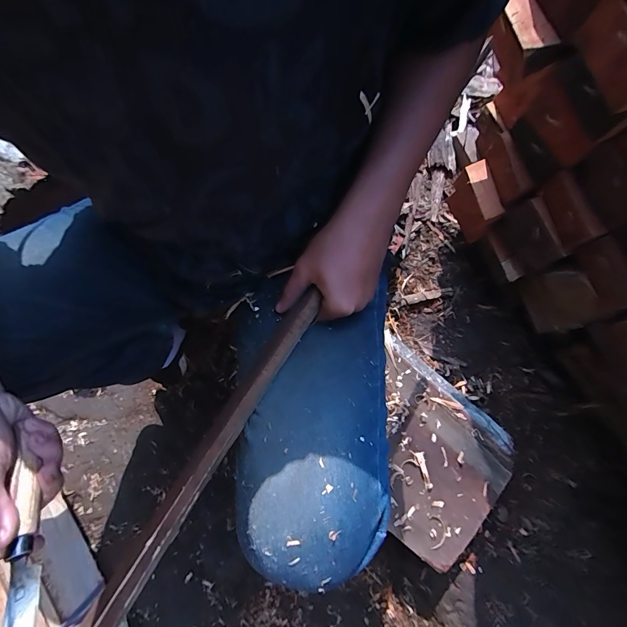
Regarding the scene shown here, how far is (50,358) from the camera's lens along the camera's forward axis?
40.4 cm

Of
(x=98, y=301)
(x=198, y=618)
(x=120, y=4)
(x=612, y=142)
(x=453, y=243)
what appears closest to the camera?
(x=120, y=4)

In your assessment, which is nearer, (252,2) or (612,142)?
(252,2)

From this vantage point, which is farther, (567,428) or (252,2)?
(567,428)

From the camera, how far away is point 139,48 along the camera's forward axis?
0.180 meters

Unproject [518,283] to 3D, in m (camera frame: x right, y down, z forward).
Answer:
(0.455, -0.067, 0.771)

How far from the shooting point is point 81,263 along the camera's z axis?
0.394m

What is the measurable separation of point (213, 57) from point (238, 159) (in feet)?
0.206

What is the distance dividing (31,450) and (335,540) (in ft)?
0.809

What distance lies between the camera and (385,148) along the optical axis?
0.291m

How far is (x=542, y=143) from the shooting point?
0.595 metres

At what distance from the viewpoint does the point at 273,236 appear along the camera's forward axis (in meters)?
0.339

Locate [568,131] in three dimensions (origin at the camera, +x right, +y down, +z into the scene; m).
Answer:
(0.395, -0.281, 0.538)

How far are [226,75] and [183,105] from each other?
0.034m

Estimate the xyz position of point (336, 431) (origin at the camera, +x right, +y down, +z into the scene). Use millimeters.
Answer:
(18, 94, 279)

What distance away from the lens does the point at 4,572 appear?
50.2 cm

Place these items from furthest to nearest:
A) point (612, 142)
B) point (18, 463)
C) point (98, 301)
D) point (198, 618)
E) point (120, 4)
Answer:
1. point (198, 618)
2. point (612, 142)
3. point (98, 301)
4. point (18, 463)
5. point (120, 4)

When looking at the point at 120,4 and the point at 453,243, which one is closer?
the point at 120,4

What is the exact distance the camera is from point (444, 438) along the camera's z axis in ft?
2.333

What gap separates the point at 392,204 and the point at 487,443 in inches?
24.19

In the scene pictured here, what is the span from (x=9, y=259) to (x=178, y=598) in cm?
72.5

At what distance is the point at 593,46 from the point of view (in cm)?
46.1

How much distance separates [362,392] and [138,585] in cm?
22.2
